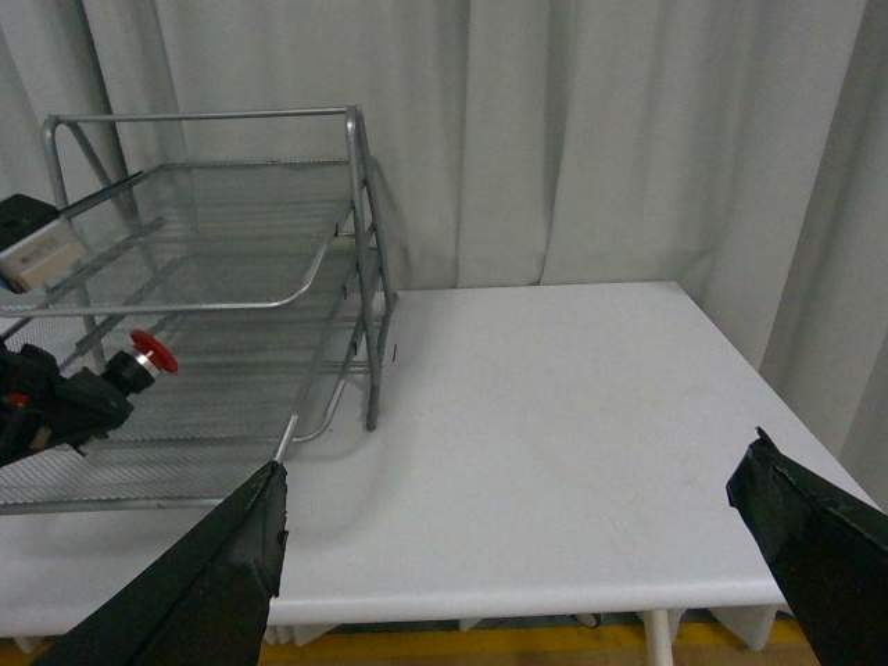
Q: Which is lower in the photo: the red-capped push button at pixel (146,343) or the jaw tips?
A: The jaw tips.
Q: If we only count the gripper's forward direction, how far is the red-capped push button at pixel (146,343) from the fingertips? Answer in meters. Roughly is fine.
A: 0.25 meters.
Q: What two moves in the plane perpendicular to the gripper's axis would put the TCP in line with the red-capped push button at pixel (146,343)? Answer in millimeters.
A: 213 millimeters to the left; 121 millimeters down.
